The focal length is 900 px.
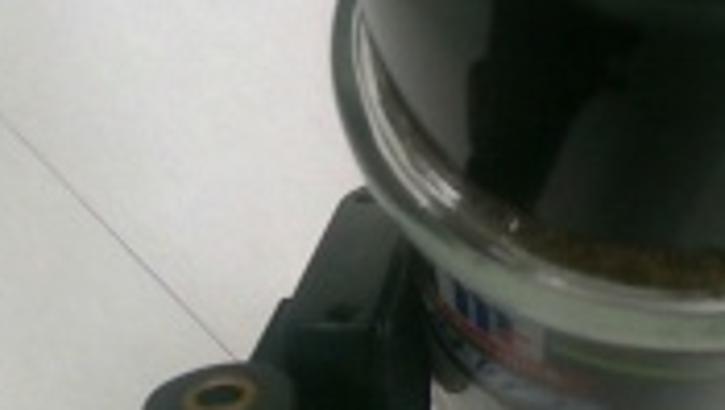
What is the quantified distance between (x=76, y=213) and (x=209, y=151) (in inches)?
1.35

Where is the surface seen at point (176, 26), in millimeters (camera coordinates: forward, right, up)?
(261, -50, 50)

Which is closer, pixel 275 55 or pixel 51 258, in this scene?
pixel 51 258

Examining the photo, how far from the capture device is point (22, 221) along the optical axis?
0.23 meters

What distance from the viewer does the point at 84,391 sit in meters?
0.20

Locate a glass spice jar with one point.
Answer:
(635, 300)

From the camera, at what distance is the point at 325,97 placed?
0.24 metres

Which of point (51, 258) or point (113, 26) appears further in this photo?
point (113, 26)

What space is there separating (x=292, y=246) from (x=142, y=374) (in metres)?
0.04

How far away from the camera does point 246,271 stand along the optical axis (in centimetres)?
21.2

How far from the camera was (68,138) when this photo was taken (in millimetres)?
246

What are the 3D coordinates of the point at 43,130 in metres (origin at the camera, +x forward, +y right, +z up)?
(0.250, -0.081, 0.019)

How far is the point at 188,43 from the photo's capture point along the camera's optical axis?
25.6 centimetres

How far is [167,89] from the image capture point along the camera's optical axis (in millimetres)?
249

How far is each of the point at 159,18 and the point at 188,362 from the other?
10.7 centimetres

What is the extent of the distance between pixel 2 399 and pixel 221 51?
10.2cm

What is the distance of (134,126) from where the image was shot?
244mm
